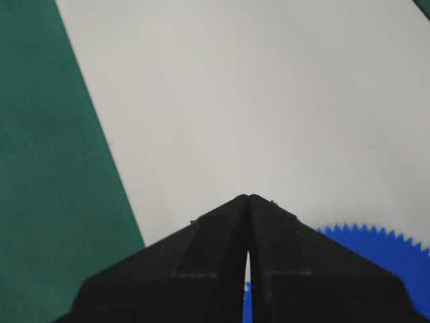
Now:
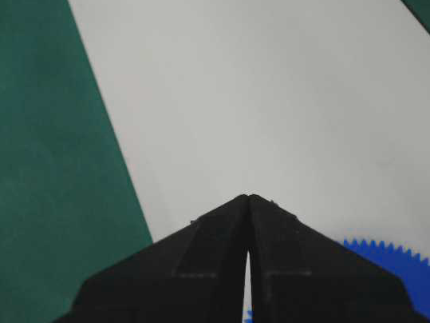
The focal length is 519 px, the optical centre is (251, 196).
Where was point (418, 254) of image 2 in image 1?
[410, 239]
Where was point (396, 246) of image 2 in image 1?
[388, 231]
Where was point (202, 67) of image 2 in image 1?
[188, 50]
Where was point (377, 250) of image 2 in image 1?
[369, 235]
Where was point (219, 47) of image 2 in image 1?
[206, 29]
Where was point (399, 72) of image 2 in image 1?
[390, 53]
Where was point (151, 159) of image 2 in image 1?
[137, 145]
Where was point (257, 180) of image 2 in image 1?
[245, 165]
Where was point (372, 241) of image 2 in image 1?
[364, 226]
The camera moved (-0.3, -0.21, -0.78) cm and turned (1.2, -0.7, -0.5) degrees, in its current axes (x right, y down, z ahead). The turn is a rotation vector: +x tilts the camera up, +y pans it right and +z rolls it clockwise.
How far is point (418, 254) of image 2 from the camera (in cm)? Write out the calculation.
In image 1: (410, 239)
Lens distortion: small
Without the rotation = (410, 239) rotated by (-1.2, 0.7, 0.5) degrees = (417, 252)
Shift in y = 252 - 254 = -2 px, too small to triangulate
Depth by eye: about 26.6 cm
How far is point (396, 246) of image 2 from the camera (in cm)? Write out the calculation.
In image 1: (388, 231)
Lens distortion: small
Without the rotation = (388, 231) rotated by (-1.2, 0.7, 0.5) degrees = (395, 243)
Shift in y = 243 - 246 = -3 px, too small to triangulate
Depth by eye: about 28.3 cm
